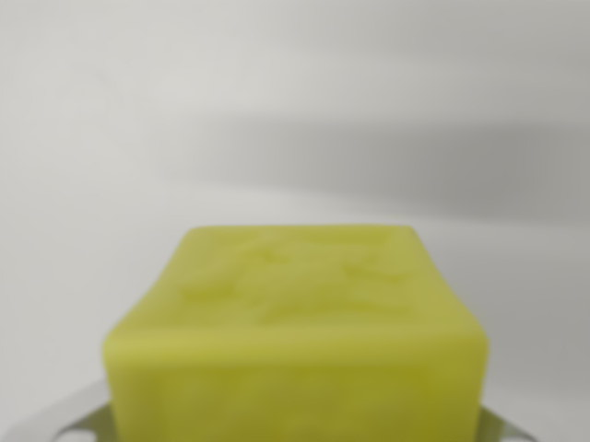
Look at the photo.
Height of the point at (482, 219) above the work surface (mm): 0
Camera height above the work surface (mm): 287
